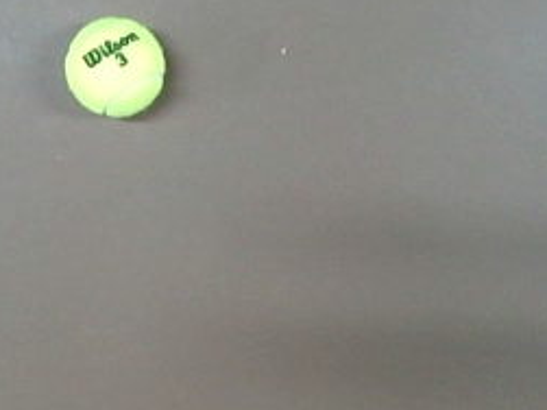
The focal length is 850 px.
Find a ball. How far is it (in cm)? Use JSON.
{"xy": [114, 66], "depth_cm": 56.6}
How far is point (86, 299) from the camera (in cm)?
64.7
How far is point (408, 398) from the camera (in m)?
0.660
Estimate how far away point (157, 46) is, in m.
0.583
